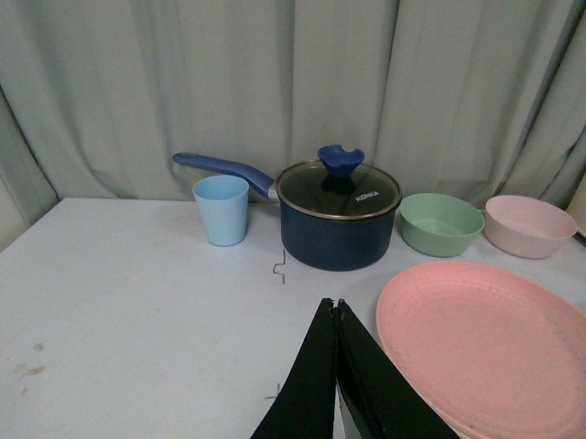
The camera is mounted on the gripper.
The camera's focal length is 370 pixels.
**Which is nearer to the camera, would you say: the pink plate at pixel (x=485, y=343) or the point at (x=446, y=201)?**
the pink plate at pixel (x=485, y=343)

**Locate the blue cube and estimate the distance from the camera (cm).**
no blue cube visible

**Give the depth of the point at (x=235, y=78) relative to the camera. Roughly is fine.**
49 centimeters

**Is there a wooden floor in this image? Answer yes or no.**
no

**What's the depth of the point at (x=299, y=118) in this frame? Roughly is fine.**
52 centimeters

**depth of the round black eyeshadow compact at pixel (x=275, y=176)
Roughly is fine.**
not visible

